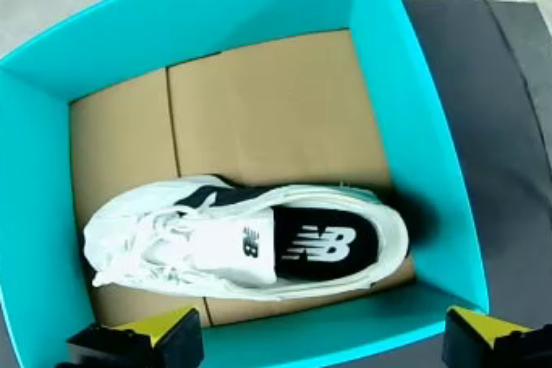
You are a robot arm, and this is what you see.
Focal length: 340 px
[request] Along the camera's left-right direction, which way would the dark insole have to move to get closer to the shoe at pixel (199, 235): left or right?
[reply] left
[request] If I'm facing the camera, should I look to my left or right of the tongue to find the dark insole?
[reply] left
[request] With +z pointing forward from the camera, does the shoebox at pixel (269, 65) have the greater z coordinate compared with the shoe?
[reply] yes
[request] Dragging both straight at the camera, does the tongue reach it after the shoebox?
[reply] no
